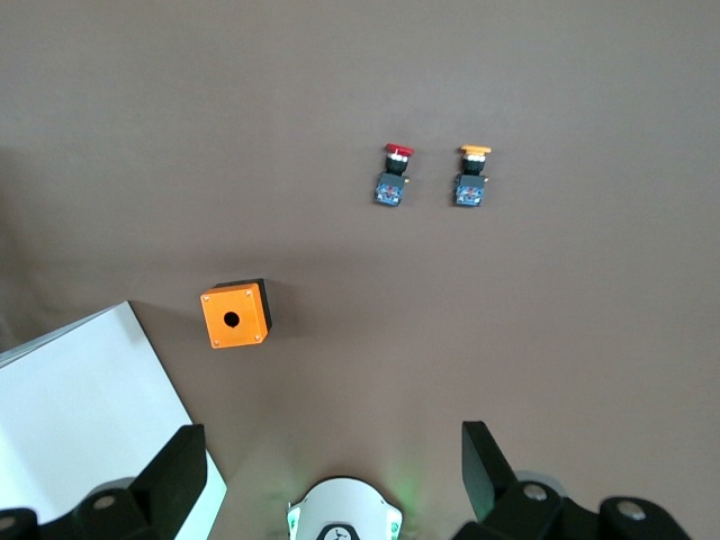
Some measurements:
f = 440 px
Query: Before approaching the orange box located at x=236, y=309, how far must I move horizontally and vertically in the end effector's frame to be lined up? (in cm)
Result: 15.4 centimeters to the left and 4.0 centimeters down.
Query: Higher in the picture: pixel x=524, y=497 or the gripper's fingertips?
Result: The gripper's fingertips.
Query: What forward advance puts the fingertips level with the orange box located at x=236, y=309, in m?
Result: 0.419 meters.
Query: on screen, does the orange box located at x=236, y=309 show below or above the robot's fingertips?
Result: Above.
